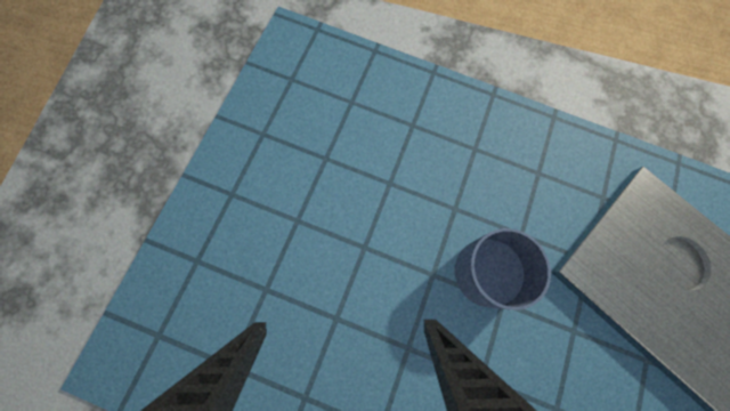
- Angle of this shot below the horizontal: 75°
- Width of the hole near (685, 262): 3.5 cm
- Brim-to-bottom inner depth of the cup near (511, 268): 2.8 cm
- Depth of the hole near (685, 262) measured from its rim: 0.5 cm
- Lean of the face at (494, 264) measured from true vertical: 90°
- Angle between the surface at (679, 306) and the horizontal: 0°
